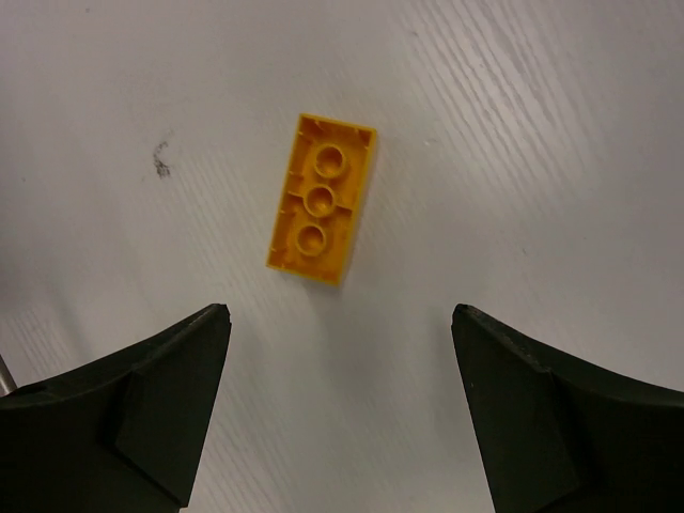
I want to know how far the surface at 364,83 is from the camera. Answer in a sentence.
Answer: It's about 18.0 centimetres away.
Distance of the surface at 198,151 from the lens? Answer in a sentence.
Answer: That's 19.7 centimetres.
What distance is the surface at 337,206 from the camera at? Answer in a sentence.
Answer: The camera is 16.8 centimetres from the surface at 337,206.
Tell me the distance from the viewpoint to the surface at 210,188. Tell me briefly.
Answer: About 19.8 centimetres.
What's the camera's distance to the surface at 561,221? Answer in a sentence.
Answer: It's 17.2 centimetres away.
